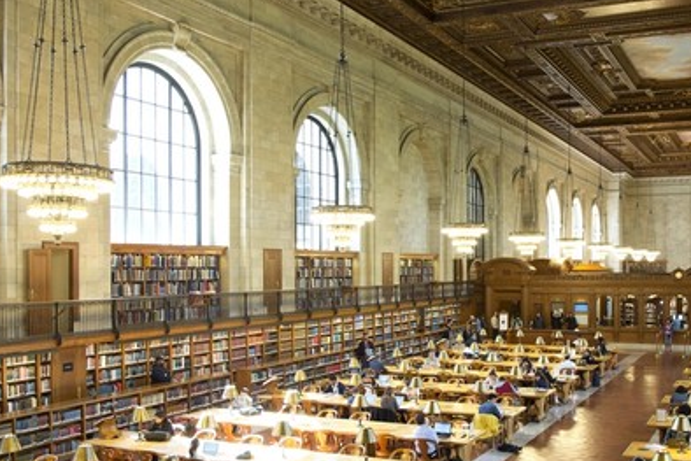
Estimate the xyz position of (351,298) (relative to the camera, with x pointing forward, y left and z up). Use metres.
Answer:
(20.64, -0.21, -1.76)

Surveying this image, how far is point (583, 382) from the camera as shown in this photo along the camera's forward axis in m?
18.9

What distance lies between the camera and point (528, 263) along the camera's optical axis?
1131 inches

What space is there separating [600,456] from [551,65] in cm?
1380

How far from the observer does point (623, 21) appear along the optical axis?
1885 cm

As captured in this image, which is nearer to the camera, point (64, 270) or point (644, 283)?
point (64, 270)

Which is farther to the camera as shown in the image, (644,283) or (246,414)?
(644,283)

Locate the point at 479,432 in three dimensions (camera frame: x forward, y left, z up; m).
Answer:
(11.10, -1.90, -2.83)

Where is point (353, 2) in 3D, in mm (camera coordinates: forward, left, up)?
(19331, -254, 5288)

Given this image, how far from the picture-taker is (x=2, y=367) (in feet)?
37.7

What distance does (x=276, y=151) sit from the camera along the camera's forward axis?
735 inches

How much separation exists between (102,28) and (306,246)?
7.91 m

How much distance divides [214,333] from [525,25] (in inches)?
420

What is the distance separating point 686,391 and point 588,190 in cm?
3262

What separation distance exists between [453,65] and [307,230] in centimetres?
764

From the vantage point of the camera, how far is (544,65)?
23.2 m

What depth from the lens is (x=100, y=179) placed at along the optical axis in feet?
32.7

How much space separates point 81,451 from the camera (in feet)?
30.6

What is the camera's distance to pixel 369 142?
22.6 metres

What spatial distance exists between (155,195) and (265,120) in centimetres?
330

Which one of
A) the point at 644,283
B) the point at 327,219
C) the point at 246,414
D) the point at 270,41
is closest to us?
the point at 246,414

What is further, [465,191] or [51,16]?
[465,191]

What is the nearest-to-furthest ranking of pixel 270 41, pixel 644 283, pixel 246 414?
pixel 246 414 < pixel 270 41 < pixel 644 283
